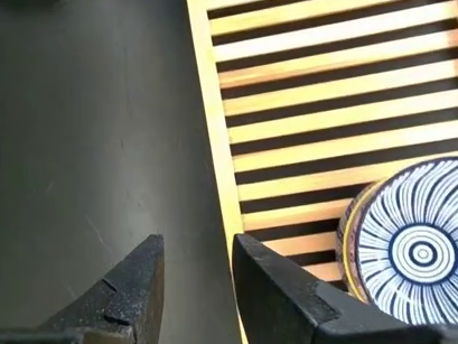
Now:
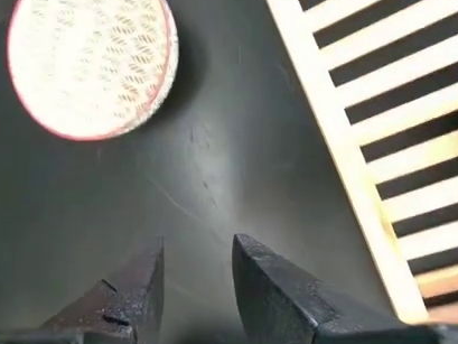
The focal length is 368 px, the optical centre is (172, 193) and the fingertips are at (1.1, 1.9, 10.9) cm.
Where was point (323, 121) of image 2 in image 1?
[223, 204]
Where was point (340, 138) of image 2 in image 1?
[233, 221]
